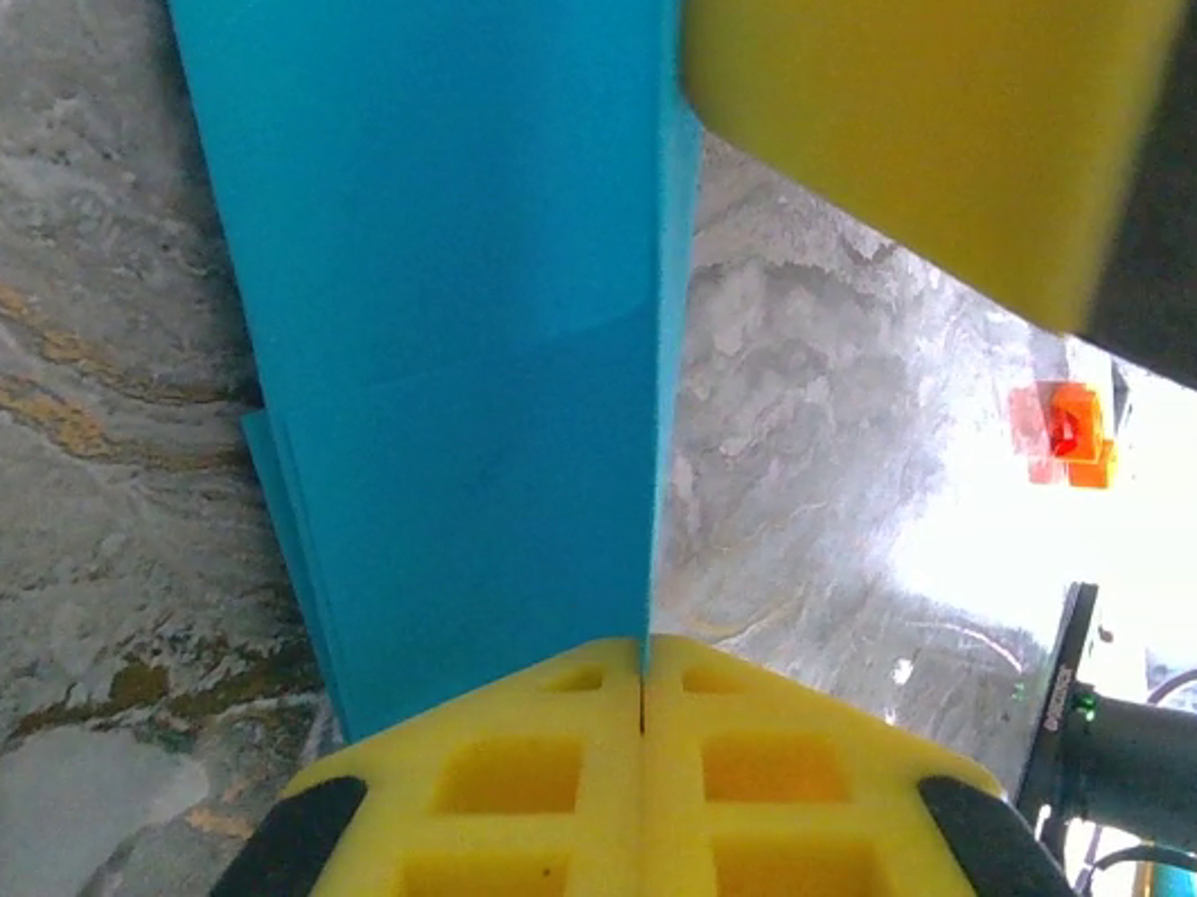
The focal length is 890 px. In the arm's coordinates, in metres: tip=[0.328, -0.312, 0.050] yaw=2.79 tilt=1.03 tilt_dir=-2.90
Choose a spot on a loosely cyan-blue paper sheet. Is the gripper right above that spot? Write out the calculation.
Loosely cyan-blue paper sheet: at (424, 7)
Where the gripper would land: (522, 663)
Offset right in the image ≈ -0.023 m
Offset up in the image ≈ 0.068 m
Image right, in the arm's axes = (cos(yaw), sin(yaw)) = (cos(2.79), sin(2.79)) = (-0.939, 0.344)
Image up, in the arm's axes = (-sin(yaw), cos(yaw)) = (-0.344, -0.939)
Move = offset right × image right + offset up × image up = -0.023 × (-0.939, 0.344) + 0.068 × (-0.344, -0.939) = (-0.002, -0.072) m
New position = tip + move = (0.328, -0.312) + (-0.002, -0.072) = (0.326, -0.384) m
Length of the move = √((-0.002)² + (-0.072)²) = 0.072 m
Lined up (within 0.02 m)? 0.072 ≥ 0.02, so no
